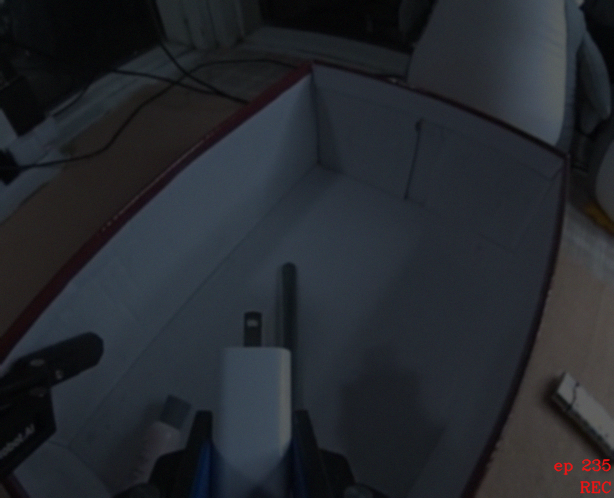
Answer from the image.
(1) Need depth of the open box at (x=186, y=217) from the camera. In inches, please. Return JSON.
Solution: {"answer_in": 8.3}
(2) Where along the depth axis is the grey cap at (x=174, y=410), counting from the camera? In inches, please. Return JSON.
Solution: {"answer_in": 7.5}
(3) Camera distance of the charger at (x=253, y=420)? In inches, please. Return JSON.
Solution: {"answer_in": 3.9}
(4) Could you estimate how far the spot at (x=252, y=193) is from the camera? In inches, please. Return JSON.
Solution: {"answer_in": 10.6}
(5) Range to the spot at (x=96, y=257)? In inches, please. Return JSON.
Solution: {"answer_in": 6.3}
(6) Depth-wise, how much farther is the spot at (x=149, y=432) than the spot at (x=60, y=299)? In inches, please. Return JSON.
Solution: {"answer_in": 1.3}
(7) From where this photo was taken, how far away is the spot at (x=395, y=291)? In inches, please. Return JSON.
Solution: {"answer_in": 10.0}
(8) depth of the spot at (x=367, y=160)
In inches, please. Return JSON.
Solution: {"answer_in": 12.0}
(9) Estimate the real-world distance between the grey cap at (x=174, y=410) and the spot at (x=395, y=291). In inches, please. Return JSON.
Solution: {"answer_in": 6.4}
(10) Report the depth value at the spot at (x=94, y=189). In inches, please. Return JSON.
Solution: {"answer_in": 13.4}
